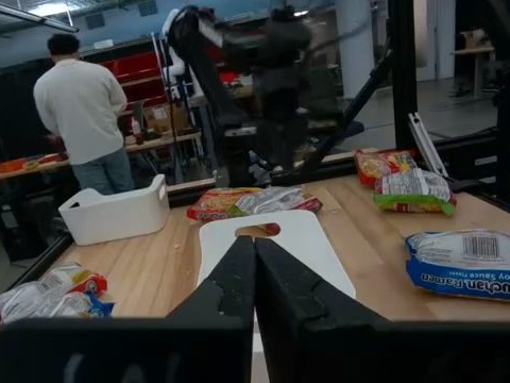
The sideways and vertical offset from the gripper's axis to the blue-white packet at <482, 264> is 240 mm right and 123 mm down.
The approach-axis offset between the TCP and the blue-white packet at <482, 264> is 195 mm.
